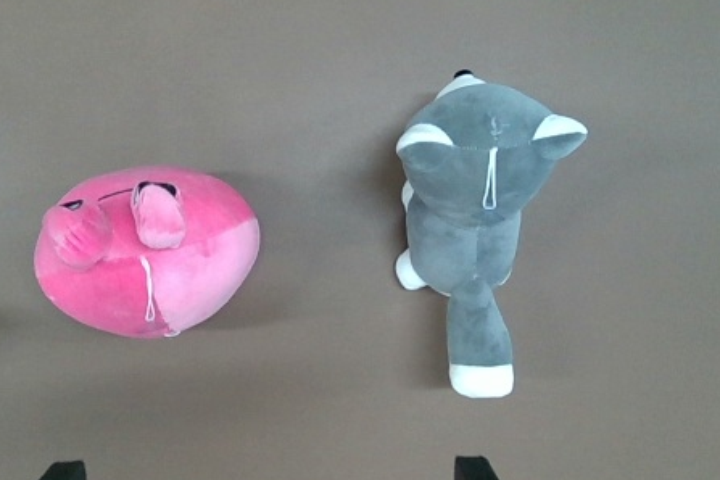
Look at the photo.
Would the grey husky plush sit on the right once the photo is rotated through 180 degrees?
No
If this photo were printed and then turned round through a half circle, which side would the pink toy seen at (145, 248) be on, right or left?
Right
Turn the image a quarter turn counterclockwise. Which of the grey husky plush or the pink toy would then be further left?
The grey husky plush
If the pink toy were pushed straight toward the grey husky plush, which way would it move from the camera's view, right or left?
Right
